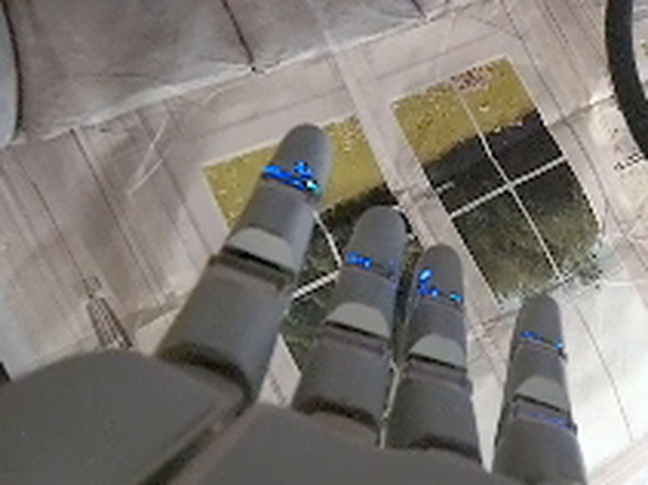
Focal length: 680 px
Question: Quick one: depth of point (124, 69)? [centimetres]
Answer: 67.3 cm.

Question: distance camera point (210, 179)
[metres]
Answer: 0.664 m.

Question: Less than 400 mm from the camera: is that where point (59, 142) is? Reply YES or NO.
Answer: NO.

